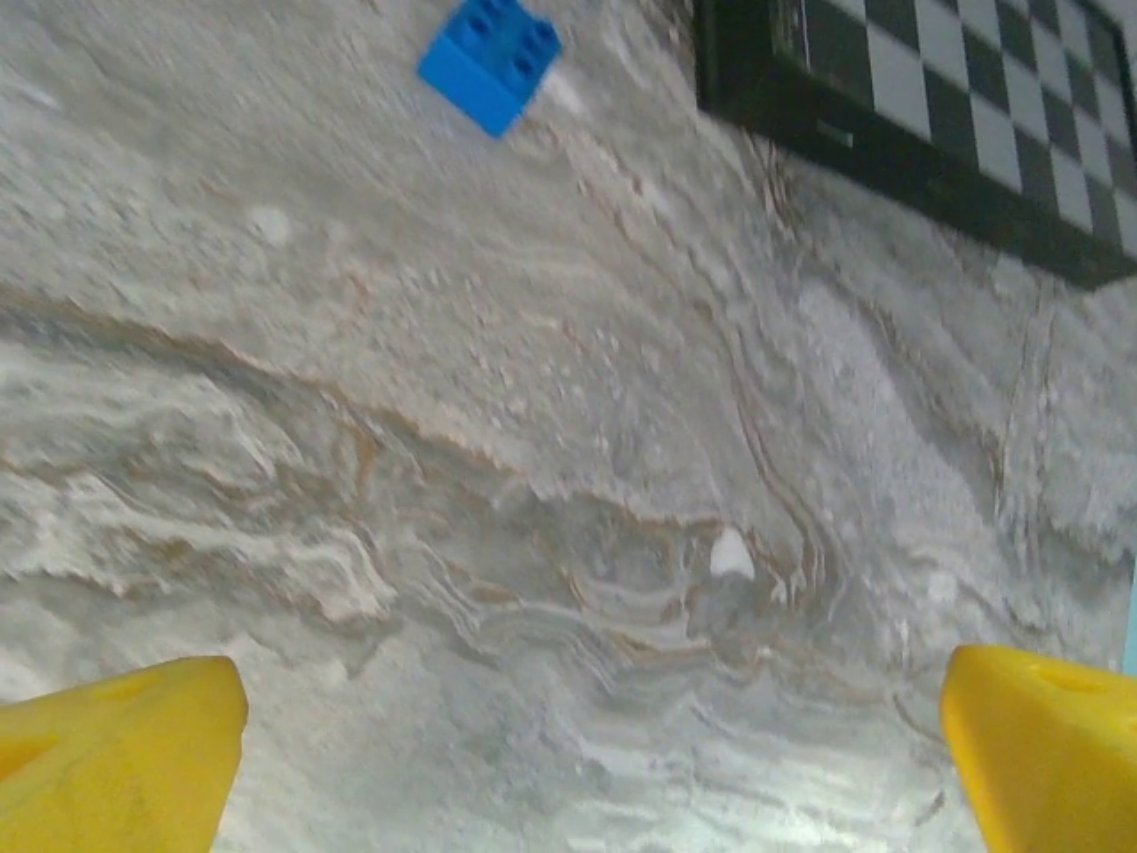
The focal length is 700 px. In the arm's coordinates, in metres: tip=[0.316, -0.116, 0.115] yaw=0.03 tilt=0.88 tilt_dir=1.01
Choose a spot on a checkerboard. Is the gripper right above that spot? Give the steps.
Checkerboard: pixel (1013, 84)
Going straight down, the gripper lands at: (363, 649)
Gap right in the image ≈ 0.300 m
Gap up in the image ≈ 0.271 m
Image right, in the arm's axes = (cos(yaw), sin(yaw)) = (cos(0.03), sin(0.03)) = (1.000, 0.030)
Image up, in the arm's axes = (-sin(yaw), cos(yaw)) = (-0.030, 1.000)
Move = gap right × image right + gap up × image up = 0.300 × (1.000, 0.030) + 0.271 × (-0.030, 1.000) = (0.292, 0.280) m
New position = tip + move = (0.316, -0.116) + (0.292, 0.280) = (0.608, 0.164) m
Distance to move = √(0.292² + 0.280²) = 0.405 m
Lined up (within 0.02 m)? 0.405 ≥ 0.02, so no
